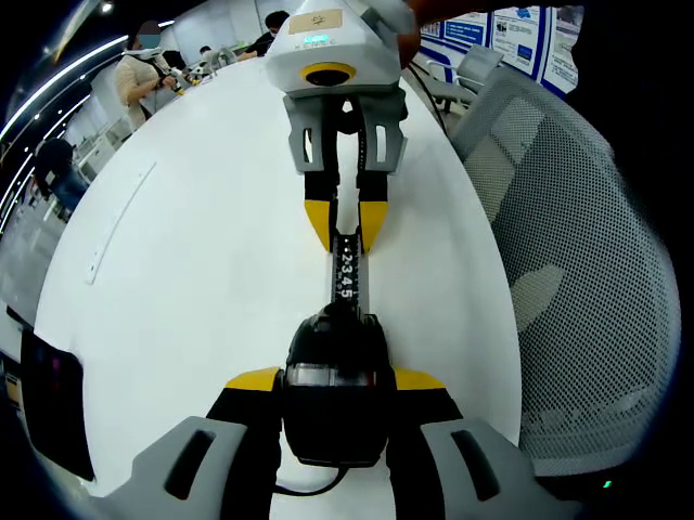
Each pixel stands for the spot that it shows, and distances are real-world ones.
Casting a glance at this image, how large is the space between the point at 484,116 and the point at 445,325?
0.281 m

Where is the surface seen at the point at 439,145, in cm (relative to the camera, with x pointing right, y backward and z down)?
(14.2, -27.9, -16.9)

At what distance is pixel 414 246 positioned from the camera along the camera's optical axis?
8.11 inches

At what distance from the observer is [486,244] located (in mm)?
200

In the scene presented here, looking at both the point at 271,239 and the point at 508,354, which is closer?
the point at 508,354

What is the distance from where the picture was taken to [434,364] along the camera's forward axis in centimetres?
15.7

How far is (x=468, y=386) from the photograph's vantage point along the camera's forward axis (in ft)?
0.473

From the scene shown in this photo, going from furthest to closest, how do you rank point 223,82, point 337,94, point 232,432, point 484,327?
point 223,82 → point 484,327 → point 337,94 → point 232,432

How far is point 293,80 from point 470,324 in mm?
221

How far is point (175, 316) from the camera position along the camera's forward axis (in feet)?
0.616

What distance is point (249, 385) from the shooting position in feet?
0.280

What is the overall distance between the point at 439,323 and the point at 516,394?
0.349ft

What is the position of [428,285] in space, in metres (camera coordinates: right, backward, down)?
(0.075, -0.187, 0.019)

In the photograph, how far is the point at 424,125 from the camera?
0.309 m

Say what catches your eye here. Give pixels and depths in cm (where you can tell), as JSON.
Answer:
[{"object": "blade", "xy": [345, 271], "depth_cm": 19.2}, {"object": "black tape measure case", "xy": [334, 385]}, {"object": "grey mesh chair", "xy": [564, 260]}]

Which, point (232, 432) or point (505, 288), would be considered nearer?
point (232, 432)

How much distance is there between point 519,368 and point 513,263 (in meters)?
0.117

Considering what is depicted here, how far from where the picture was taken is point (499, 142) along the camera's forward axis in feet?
0.719
